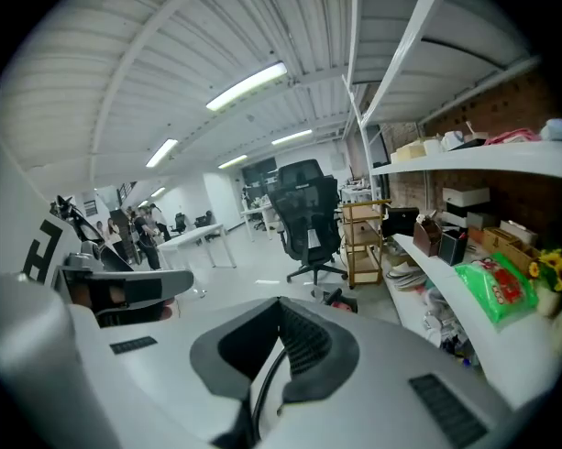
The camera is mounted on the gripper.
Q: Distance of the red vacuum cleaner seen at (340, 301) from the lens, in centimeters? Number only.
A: 61
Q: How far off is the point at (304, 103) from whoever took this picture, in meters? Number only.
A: 2.58
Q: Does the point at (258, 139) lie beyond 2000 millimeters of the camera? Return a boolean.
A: true
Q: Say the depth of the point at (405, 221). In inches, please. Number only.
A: 33
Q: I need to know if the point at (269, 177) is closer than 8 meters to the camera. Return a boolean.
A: true
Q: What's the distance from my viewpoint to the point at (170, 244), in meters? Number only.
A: 1.36
